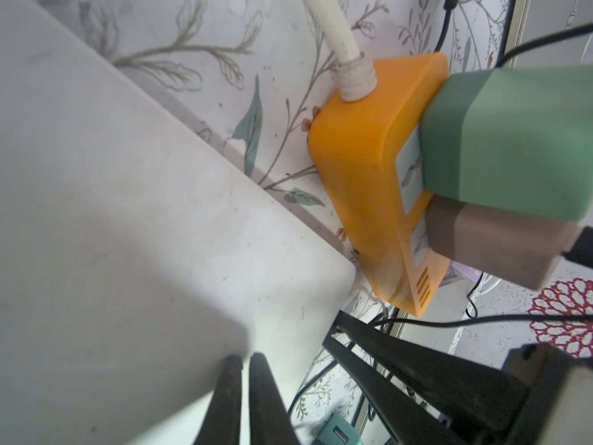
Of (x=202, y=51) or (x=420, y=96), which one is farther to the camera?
(x=420, y=96)

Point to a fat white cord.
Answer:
(332, 30)

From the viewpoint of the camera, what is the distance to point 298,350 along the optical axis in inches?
4.95

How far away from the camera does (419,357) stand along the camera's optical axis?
14.1 cm

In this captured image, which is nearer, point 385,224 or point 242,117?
point 242,117

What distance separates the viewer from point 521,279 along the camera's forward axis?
0.446 ft

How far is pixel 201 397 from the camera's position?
8.9cm

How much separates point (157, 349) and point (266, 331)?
4.4 centimetres

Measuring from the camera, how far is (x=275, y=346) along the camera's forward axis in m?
0.112

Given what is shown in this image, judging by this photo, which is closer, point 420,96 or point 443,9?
point 420,96

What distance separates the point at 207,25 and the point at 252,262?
0.067 m

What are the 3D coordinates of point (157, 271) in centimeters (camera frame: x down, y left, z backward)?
(1.2, 3.8, -6.3)

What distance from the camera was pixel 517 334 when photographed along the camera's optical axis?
2.128 ft

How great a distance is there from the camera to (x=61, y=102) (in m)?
0.042

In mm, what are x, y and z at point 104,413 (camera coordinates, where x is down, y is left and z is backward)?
(51, 54, -64)

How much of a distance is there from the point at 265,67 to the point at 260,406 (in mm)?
94

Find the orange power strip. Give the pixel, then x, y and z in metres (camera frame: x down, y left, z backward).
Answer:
[371,153], at (-0.022, -0.024, -0.092)

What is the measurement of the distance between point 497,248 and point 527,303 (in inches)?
26.29

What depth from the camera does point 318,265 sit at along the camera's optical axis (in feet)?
0.381

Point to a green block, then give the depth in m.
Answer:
[537,134], 0.084 m

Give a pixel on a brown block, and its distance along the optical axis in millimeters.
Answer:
(490,241), 126 millimeters
